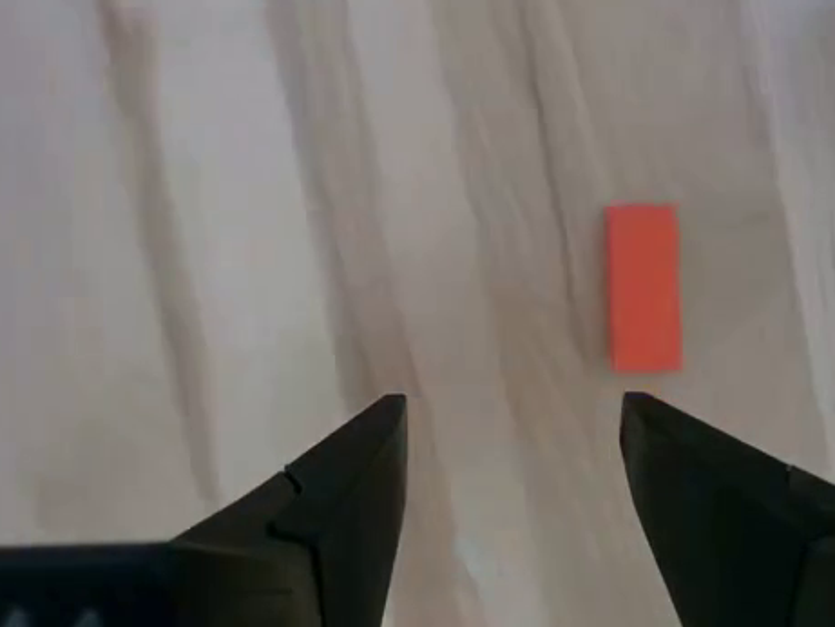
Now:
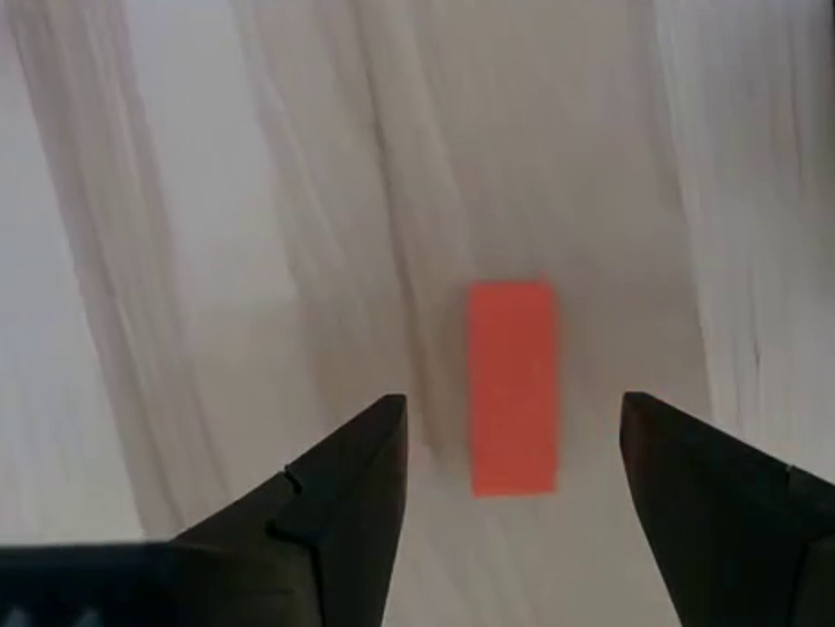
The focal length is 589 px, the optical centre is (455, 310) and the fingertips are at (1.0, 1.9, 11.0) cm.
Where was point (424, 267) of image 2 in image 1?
[572, 194]
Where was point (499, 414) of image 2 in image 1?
[634, 306]
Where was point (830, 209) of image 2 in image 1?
out of view
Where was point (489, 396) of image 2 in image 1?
[625, 292]
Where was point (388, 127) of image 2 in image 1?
[542, 89]
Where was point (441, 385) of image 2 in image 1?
[584, 286]
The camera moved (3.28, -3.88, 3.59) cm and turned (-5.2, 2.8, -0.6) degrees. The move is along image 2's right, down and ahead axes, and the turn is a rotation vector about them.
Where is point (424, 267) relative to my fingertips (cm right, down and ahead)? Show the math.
In image 1: (572, 194)
Lens distortion: small
Without the rotation = (572, 194) rotated by (5.2, -2.8, 0.6) degrees = (546, 140)
Parallax in y = 140 − 267 = -127 px
Pixels from centre = 140 − 310 = -170 px
Depth = (focal length × move down − pixels from centre × move ahead) / parallax = (589 × (-3.88) − (-170) × 3.59) / (-127) = (-2285.32 − (-610.3)) / (-127) = -1675.02 / (-127) = 13.2 cm
Right of the camera = (x − centre x) × depth / focal length = (424 − 455) × 13.2 / 589 = -0.7 cm
Down from the camera = (y − centre y) × depth / focal length = (267 − 310) × 13.2 / 589 = -1.0 cm
From the fingertips = (right, down, depth) − fingertips = (-0.7, -1.0, 13.2) − (1.0, 1.9, 11.0) = (-1.7, -2.9, 2.2) cm
Between the fingers? no
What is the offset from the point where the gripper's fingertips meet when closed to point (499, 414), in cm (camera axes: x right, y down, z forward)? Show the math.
In image 1: (634, 306)
Lens distortion: small
Without the rotation = (634, 306) rotated by (5.2, -2.8, 0.6) degrees = (604, 254)
Parallax in y = 254 − 414 = -160 px
Pixels from centre = 254 − 310 = -56 px
Depth = (focal length × move down − pixels from centre × move ahead) / parallax = (589 × (-3.88) − (-56) × 3.59) / (-160) = (-2285.32 − (-201.04)) / (-160) = -2084.28 / (-160) = 13.0 cm
Right of the camera = (x − centre x) × depth / focal length = (499 − 455) × 13.0 / 589 = 1.0 cm
Down from the camera = (y − centre y) × depth / focal length = (414 − 310) × 13.0 / 589 = 2.3 cm
From the fingertips = (right, down, depth) − fingertips = (1.0, 2.3, 13.0) − (1.0, 1.9, 11.0) = (0.0, 0.4, 2.0) cm
Between the fingers? no
